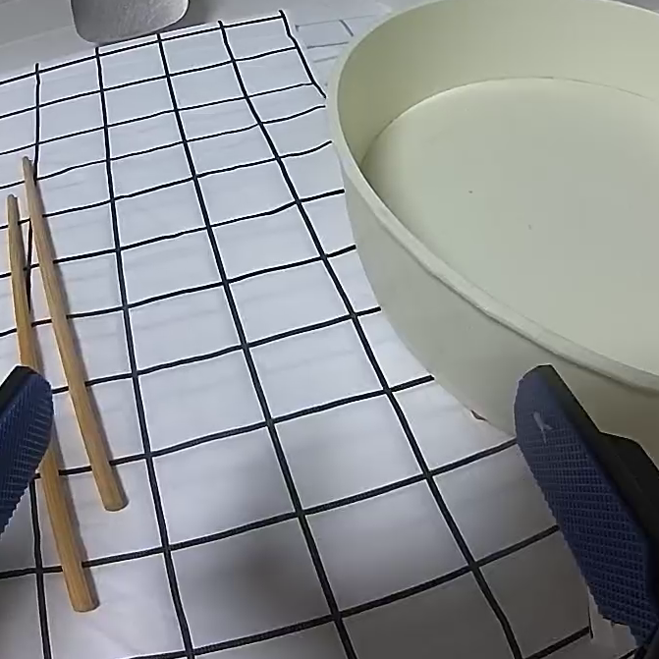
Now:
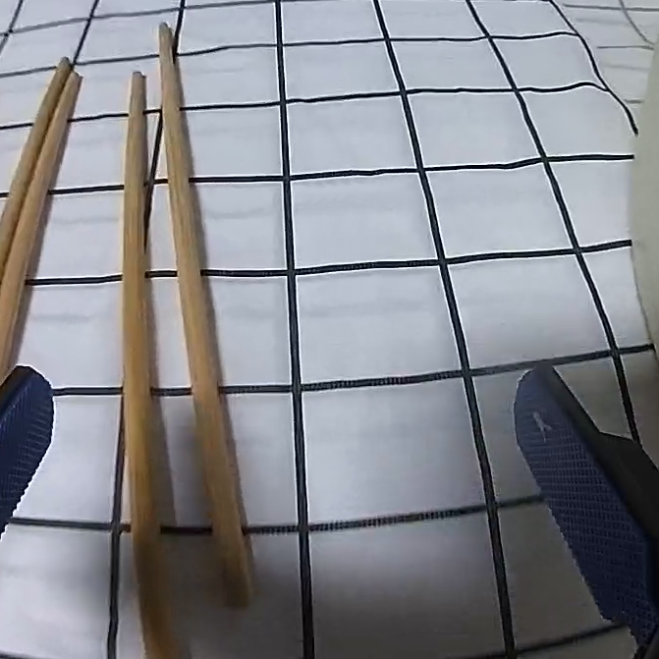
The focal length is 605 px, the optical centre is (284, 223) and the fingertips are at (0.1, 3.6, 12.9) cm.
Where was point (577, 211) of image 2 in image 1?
[323, 231]
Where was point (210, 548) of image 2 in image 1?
[91, 478]
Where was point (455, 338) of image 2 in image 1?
[235, 326]
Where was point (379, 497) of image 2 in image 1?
[196, 427]
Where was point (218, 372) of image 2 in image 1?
[83, 373]
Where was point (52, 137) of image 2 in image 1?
out of view
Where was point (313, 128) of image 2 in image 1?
[134, 213]
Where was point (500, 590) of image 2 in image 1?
[284, 473]
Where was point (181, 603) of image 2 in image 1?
[78, 516]
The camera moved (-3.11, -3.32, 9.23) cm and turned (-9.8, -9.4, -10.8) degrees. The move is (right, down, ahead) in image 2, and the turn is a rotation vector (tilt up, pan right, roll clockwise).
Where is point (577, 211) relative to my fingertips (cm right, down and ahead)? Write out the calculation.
Same point in image 1: (323, 231)
Lens distortion: too large to triangulate
Depth ~ 19.1 cm
Right of the camera ~ 10.1 cm
Down from the camera ~ -0.4 cm
Offset = (right, down, depth) - fingertips = (10.1, -0.4, 19.1) - (0.1, 3.6, 12.9) = (10.0, -4.0, 6.2) cm
Would the fingertips close on that exact spot? no
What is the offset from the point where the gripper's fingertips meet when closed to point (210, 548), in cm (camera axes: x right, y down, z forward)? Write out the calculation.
Same point in image 1: (91, 478)
Lens distortion: significant, but it mostly cancels in the depth
With the camera's turn undone = (91, 478) rotated by (9.8, 9.4, 10.8) degrees = (171, 329)
Shift in y = 329 - 548 = -219 px
Pixels from centre = 329 - 223 = 106 px
Depth = (focal length * move down - pixels from centre * move ahead) / shift = (605 * (-3.32) - 106 * 9.23) / (-219) = (-2008.6 - 978.38) / (-219) = -2986.98 / (-219) = 13.6 cm
Right of the camera ~ -1.9 cm
Down from the camera ~ 8.2 cm
Offset = (right, down, depth) - fingertips = (-1.9, 8.2, 13.6) - (0.1, 3.6, 12.9) = (-2.0, 4.6, 0.7) cm
Would the fingertips close on that exact spot? no
